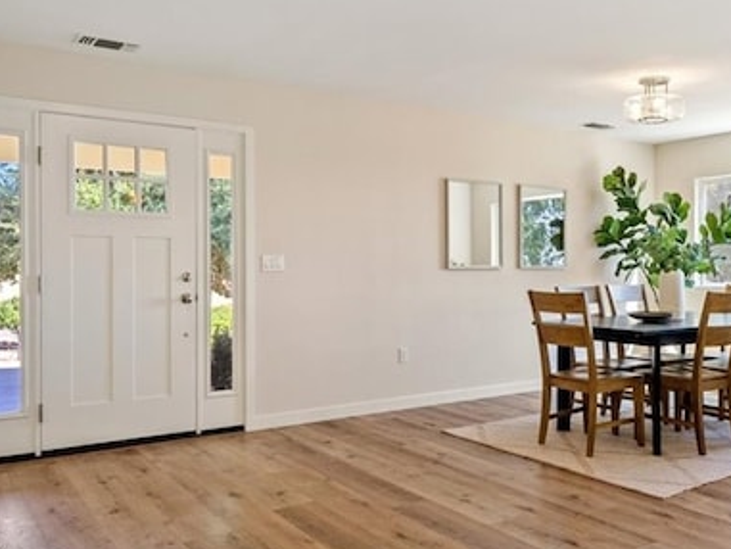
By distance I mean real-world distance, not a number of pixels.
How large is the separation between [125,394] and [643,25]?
3616 millimetres

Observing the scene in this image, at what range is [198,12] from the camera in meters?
3.51

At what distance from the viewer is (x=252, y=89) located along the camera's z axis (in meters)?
4.81

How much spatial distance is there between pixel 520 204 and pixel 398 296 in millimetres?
1475

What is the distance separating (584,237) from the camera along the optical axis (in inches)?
256

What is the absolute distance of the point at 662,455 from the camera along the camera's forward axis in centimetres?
383

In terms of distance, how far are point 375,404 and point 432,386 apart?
1.80ft

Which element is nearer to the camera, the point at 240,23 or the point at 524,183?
the point at 240,23

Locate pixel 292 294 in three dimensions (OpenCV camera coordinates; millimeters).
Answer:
(-494, 140, 4934)

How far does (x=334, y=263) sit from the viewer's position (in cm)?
511

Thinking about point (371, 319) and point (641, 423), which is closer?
point (641, 423)

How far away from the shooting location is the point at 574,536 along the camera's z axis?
2.74 meters

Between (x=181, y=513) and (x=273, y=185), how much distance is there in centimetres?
238

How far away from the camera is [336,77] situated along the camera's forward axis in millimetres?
4670

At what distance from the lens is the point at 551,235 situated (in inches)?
247

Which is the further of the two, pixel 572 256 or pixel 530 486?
pixel 572 256

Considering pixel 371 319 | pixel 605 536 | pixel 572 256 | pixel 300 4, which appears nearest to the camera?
pixel 605 536

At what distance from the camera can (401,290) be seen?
213 inches

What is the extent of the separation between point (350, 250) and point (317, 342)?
0.71 meters

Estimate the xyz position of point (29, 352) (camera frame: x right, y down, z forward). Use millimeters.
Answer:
(-1875, 438, 4135)

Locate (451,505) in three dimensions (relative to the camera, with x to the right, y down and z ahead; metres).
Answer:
(0.39, 1.05, 3.17)

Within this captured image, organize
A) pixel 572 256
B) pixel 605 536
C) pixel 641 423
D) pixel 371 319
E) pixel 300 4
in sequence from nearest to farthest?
pixel 605 536
pixel 300 4
pixel 641 423
pixel 371 319
pixel 572 256

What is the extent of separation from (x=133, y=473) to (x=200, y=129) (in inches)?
84.6
